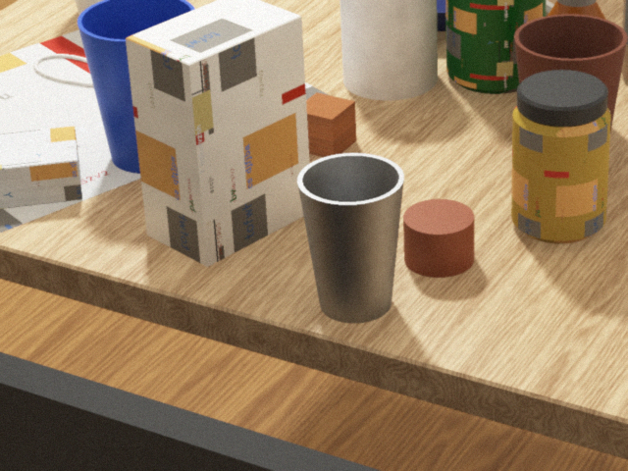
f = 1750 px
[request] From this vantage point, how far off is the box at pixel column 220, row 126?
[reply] about 1160 millimeters
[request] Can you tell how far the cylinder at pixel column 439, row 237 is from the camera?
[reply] about 1158 millimeters
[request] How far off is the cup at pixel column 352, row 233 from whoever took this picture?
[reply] about 1088 millimeters
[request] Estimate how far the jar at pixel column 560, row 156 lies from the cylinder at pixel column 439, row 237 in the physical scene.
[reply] about 98 millimeters
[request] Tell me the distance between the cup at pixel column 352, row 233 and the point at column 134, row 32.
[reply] about 330 millimeters
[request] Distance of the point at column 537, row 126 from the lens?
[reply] about 1163 millimeters
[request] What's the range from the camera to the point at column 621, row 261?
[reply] about 1181 millimeters
